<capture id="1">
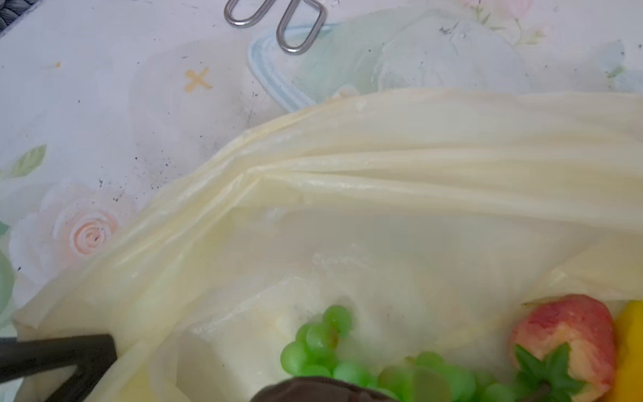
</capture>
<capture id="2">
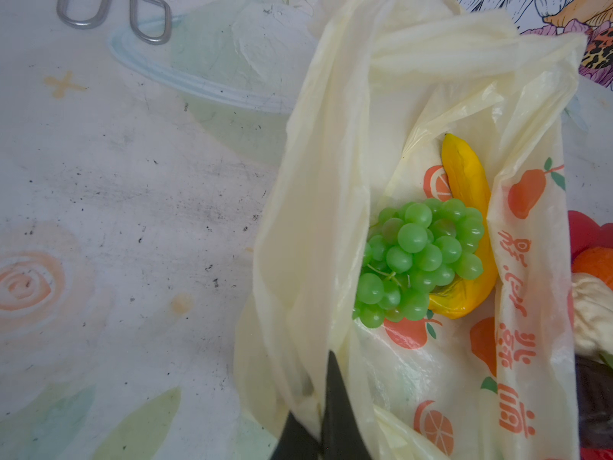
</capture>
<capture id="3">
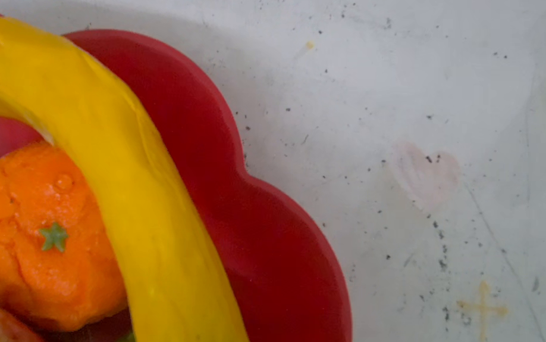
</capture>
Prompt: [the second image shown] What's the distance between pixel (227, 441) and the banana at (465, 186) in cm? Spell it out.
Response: Twenty-seven centimetres

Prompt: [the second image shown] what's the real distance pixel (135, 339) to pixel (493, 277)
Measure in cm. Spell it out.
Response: Twenty-six centimetres

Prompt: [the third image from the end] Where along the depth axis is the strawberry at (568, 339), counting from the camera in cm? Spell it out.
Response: Seventeen centimetres

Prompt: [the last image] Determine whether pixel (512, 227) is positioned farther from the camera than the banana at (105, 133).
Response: Yes

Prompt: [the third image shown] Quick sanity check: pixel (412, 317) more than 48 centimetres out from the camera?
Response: No

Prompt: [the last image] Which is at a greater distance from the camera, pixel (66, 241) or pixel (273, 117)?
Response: Pixel (273, 117)

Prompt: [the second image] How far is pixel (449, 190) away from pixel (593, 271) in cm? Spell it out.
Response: Fifteen centimetres

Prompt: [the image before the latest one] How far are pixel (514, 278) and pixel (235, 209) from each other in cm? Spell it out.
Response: Twenty-two centimetres

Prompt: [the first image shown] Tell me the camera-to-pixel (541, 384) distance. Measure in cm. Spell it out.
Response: Seventeen centimetres

